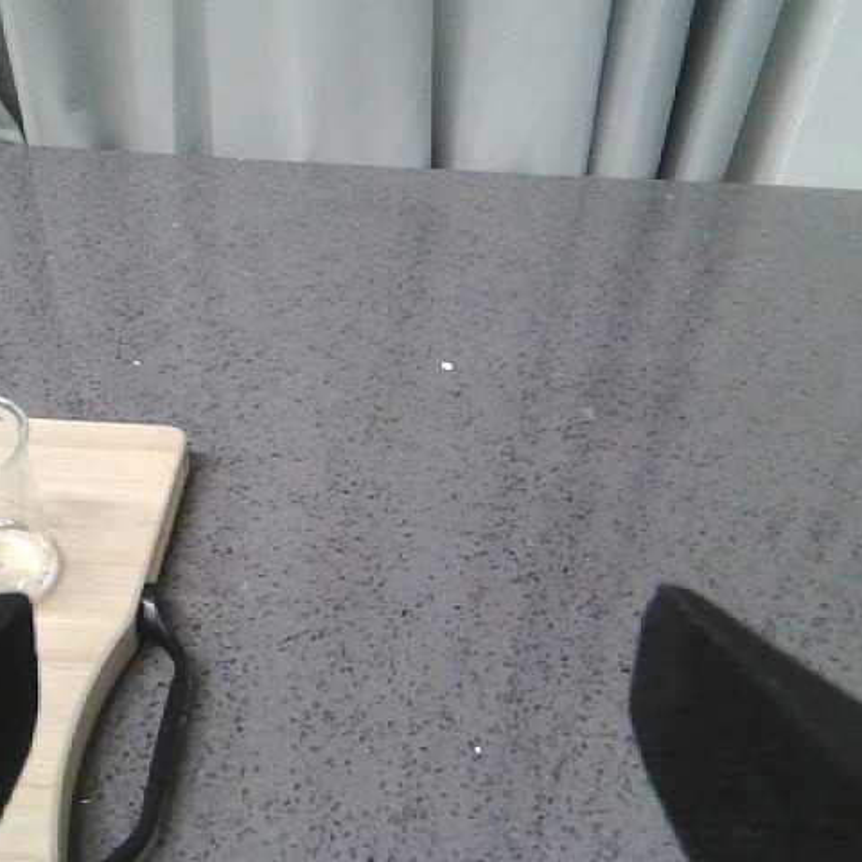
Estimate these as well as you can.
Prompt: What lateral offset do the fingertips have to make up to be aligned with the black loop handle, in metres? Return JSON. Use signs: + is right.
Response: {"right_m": -0.063}

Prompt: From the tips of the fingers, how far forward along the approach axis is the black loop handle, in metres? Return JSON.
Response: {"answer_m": 0.149}

